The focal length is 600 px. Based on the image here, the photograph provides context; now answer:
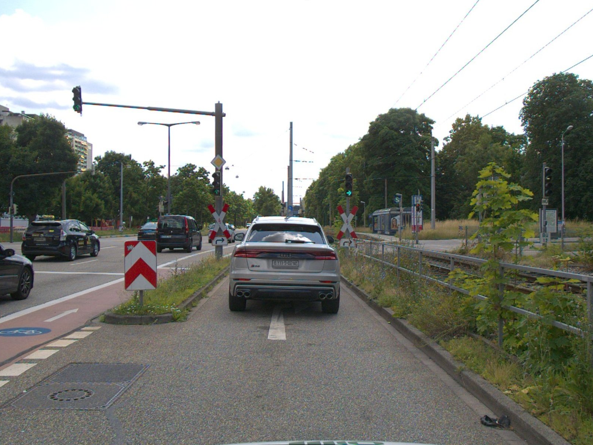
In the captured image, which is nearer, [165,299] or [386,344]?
[386,344]

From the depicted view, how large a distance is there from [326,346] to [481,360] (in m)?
2.17

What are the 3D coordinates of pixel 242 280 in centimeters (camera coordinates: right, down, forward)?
(-88, 91, 990)

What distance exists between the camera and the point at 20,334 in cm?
810

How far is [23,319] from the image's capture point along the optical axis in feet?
30.9

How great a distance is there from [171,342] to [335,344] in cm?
209

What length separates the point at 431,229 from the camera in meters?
52.3

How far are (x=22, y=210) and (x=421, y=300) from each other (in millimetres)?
58340

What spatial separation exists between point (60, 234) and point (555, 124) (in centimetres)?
6305

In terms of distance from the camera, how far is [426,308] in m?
7.80

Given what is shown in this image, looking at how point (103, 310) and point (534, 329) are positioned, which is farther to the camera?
point (103, 310)

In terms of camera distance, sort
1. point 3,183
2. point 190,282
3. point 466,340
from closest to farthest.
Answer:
point 466,340
point 190,282
point 3,183

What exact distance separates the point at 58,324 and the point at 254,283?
3.02 m

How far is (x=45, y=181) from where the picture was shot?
59.6 metres

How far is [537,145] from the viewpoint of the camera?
231 ft

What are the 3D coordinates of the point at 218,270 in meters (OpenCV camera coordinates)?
(-2.22, 1.32, 17.05)

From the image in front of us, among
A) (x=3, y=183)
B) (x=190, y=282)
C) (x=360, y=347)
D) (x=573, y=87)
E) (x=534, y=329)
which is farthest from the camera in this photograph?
(x=573, y=87)

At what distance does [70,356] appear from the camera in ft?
22.0

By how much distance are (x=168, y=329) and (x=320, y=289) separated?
2.58 m

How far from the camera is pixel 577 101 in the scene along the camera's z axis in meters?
67.3

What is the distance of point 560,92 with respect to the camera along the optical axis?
69.6 m

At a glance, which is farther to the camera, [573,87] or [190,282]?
[573,87]

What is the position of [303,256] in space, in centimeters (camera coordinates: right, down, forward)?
(12, 54, 1000)
